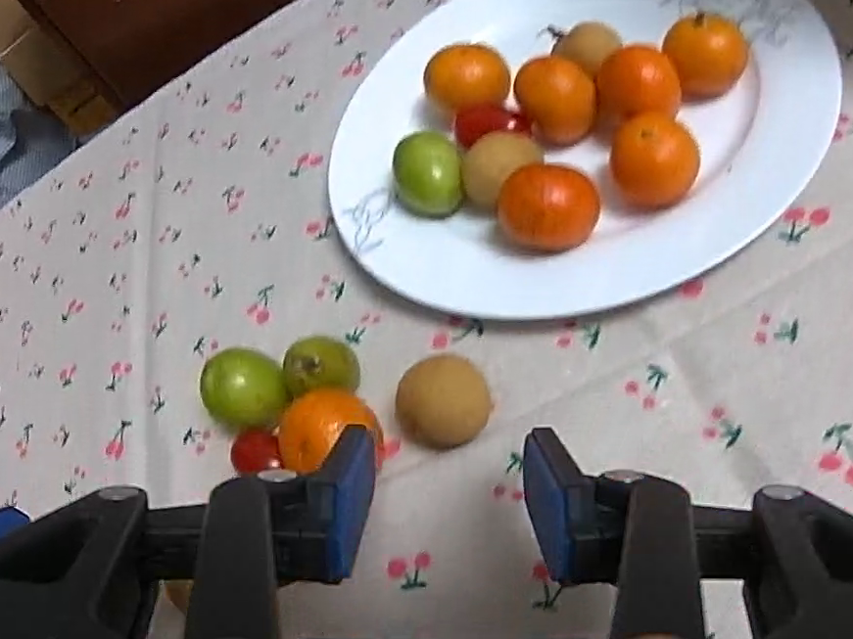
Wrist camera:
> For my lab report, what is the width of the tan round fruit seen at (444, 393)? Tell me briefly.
Probably around 28 millimetres.
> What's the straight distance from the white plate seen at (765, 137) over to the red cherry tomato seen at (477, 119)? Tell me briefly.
~104 millimetres
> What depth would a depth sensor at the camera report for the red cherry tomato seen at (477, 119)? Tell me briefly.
About 267 millimetres.
